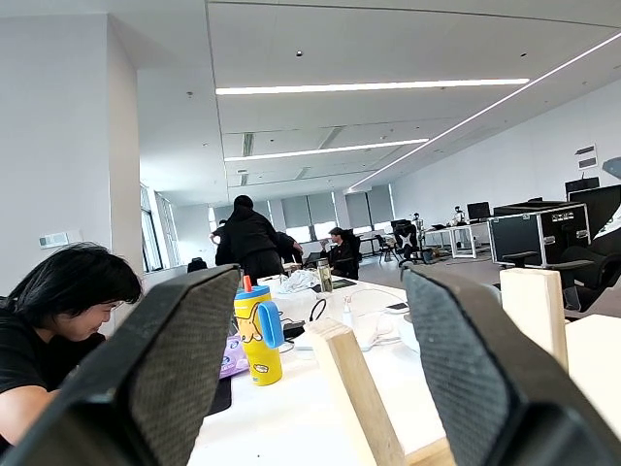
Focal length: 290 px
- Quick question, how long is the yellow bottle? A rough figure will do.
- Approximately 213 mm.
